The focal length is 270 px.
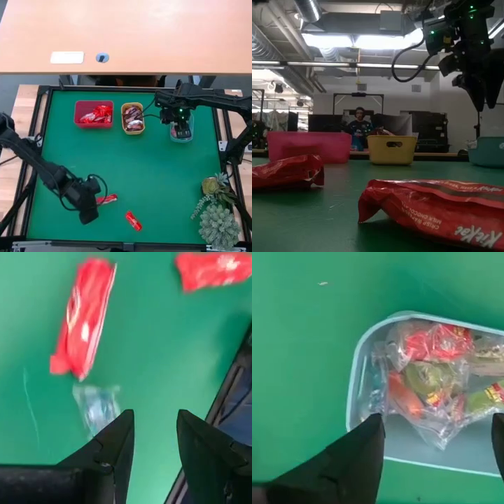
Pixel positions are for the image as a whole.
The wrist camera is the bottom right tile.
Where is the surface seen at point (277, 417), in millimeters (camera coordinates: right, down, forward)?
(-93, 38, 265)

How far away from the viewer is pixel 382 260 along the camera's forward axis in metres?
0.194

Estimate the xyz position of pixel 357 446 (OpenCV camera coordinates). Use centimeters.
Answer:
(-0.6, 1.9, 7.7)

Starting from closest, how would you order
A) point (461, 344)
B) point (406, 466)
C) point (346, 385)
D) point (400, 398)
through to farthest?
1. point (461, 344)
2. point (400, 398)
3. point (346, 385)
4. point (406, 466)

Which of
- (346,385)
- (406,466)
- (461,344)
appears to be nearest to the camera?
(461,344)

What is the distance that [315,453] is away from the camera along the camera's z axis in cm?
27.9

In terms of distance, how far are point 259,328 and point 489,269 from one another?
18.1 cm

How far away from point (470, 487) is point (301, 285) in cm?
25.4

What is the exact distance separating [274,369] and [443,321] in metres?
0.151

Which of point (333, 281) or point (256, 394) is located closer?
point (333, 281)

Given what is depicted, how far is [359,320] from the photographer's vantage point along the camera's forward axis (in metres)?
0.215

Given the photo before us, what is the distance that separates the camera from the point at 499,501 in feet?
0.939

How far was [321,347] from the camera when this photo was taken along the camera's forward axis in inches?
9.00

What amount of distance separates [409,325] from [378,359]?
36mm

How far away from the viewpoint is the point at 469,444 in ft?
0.701

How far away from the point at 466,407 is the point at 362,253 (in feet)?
0.442

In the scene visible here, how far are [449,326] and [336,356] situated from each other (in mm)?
100

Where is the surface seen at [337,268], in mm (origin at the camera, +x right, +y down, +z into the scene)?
(-28, -78, 200)

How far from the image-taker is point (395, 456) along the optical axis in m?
0.196

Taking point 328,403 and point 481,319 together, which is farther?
point 328,403

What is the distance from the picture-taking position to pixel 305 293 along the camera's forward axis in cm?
21.1

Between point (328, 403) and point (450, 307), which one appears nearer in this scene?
point (450, 307)

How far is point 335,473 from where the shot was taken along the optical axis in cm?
6.3
